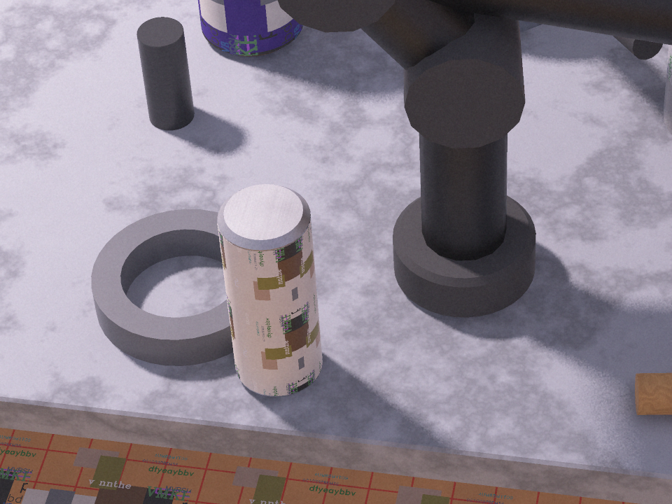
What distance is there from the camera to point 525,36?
1.504 meters

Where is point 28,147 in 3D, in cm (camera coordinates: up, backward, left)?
(7.1, -144.9, 20.9)

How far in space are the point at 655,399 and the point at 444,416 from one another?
0.125 m

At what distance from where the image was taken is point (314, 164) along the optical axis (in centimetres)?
142.3

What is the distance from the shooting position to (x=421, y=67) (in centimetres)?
118.8

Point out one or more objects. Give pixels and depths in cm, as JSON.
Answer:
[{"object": "can", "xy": [271, 289], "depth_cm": 121.0}]

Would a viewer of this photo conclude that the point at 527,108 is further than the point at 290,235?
Yes

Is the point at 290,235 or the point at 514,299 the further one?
the point at 514,299

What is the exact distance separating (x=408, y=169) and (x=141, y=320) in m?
0.225

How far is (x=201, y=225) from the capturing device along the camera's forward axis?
4.442 ft

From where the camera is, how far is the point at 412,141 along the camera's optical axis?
4.705 ft

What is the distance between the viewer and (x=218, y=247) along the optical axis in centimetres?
135.5

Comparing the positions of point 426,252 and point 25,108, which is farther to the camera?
point 25,108

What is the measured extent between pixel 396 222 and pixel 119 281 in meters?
0.177

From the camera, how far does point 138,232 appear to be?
1.352 metres

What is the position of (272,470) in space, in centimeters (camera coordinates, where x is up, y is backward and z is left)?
(-21.1, -206.2, 6.1)

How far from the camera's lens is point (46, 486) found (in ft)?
6.763

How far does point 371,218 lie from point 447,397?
0.161 meters
